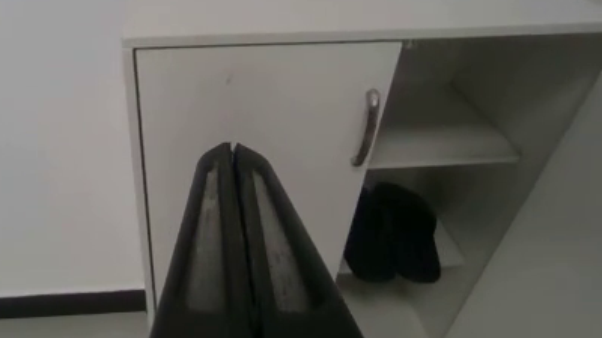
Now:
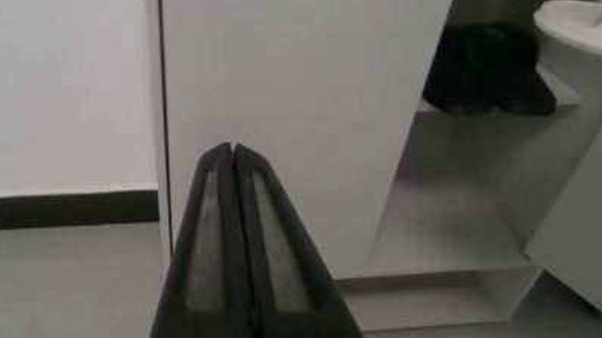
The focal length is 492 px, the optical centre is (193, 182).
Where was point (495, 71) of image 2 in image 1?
[402, 240]
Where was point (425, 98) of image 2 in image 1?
[348, 262]
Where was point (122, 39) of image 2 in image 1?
[125, 192]
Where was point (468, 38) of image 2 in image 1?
[384, 210]
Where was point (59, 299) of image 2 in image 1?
out of view
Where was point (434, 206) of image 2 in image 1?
[366, 316]
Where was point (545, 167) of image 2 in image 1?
[443, 302]
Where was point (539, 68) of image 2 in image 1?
[440, 229]
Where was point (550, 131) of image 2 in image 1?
[446, 277]
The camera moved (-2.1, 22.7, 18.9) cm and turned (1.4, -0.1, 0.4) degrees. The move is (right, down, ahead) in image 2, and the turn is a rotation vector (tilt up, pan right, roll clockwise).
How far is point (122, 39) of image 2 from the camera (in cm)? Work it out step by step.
Match in image 1: (125, 192)
Lens distortion: small
Without the rotation = (125, 192) rotated by (-1.4, 0.1, -0.4) degrees = (126, 205)
Parallax in y = 205 - 39 = 166 px
Pixels from centre = 205 - 182 = 23 px
Depth = (focal length × move down - pixels from centre × move ahead) / parallax = (492 × 22.7 - 23 × 18.9) / 166 = (11168.4 - 434.7) / 166 = 10733.7 / 166 = 64.7 cm
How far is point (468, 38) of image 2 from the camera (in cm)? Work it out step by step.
Match in image 1: (384, 210)
Lens distortion: small
Without the rotation = (384, 210) rotated by (-1.4, 0.1, -0.4) degrees = (386, 221)
Parallax in y = 221 - 38 = 183 px
Pixels from centre = 221 - 182 = 39 px
Depth = (focal length × move down - pixels from centre × move ahead) / parallax = (492 × 22.7 - 39 × 18.9) / 183 = (11168.4 - 737.1) / 183 = 10431.3 / 183 = 57.0 cm
